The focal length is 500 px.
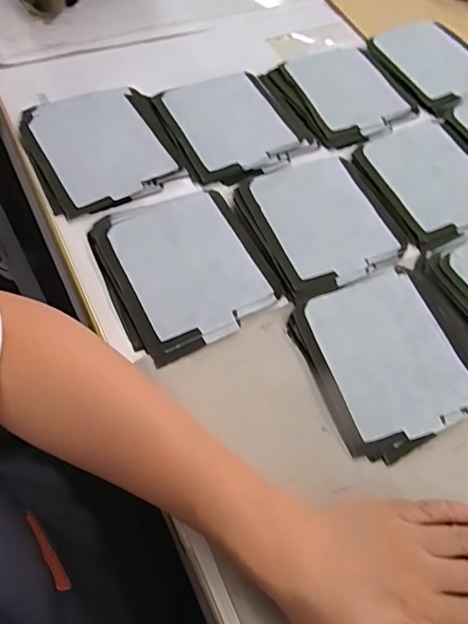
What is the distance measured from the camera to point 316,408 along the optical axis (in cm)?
39.0

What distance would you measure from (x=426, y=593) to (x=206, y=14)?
0.659 metres

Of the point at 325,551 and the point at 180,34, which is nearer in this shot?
the point at 325,551

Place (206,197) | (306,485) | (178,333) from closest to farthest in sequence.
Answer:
1. (306,485)
2. (178,333)
3. (206,197)

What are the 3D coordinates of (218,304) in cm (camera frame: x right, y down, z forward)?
(-1.3, -0.7, 41.9)

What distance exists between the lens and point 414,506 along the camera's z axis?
333mm

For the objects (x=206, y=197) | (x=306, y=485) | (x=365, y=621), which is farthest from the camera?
(x=206, y=197)

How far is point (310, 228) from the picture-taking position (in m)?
0.473

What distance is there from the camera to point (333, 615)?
10.92 inches

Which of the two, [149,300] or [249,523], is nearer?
[249,523]

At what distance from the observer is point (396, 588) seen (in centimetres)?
29.1

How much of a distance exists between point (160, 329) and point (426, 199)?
30.0 centimetres

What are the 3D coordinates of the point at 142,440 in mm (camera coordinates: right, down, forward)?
(-56, 79, 301)

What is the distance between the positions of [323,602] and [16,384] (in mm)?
219

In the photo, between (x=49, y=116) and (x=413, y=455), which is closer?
(x=413, y=455)

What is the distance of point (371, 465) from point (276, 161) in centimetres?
31.7

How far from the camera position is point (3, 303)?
31.4 cm

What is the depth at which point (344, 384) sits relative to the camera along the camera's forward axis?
39.9 cm

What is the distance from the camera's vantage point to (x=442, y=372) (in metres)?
0.406

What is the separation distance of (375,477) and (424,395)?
0.077 m

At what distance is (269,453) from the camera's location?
0.375 meters

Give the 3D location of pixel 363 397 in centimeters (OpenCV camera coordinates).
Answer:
(10.2, 6.8, 39.3)

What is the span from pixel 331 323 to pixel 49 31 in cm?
47.7
